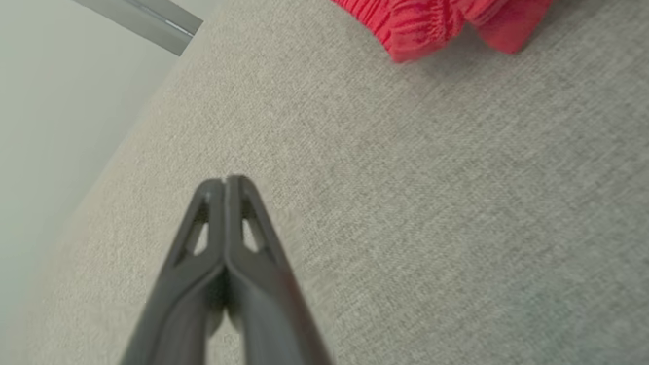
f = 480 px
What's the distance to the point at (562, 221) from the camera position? 14.8 centimeters
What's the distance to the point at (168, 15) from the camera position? 71.4 centimeters
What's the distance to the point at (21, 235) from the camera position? 89.5 centimeters
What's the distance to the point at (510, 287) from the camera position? 15.1 centimeters
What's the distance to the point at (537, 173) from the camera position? 15.6 centimeters
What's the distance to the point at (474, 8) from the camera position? 15.1 centimeters
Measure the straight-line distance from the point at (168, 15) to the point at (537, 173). 68.5 centimeters
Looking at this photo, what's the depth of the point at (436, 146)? 18.0 centimeters
